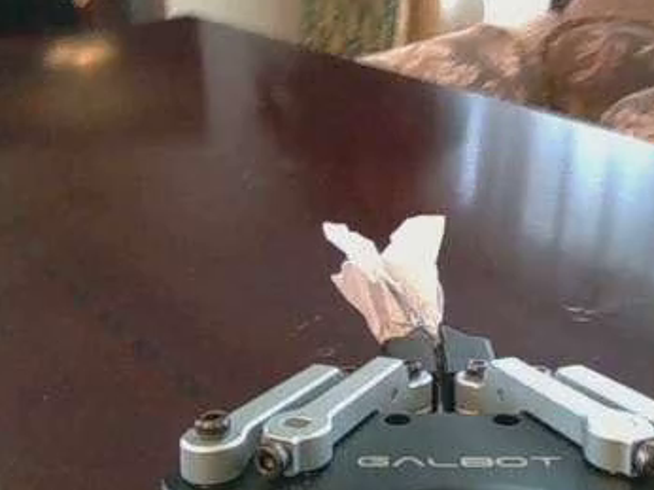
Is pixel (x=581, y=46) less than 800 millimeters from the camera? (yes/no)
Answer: no
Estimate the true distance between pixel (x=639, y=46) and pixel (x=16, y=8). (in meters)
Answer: 1.804 meters
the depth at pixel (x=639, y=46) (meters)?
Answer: 1.448 meters
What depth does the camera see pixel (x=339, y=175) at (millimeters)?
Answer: 487 millimeters
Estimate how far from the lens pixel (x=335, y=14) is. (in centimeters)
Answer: 215.1 centimeters
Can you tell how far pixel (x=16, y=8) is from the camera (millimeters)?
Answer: 2262 millimeters
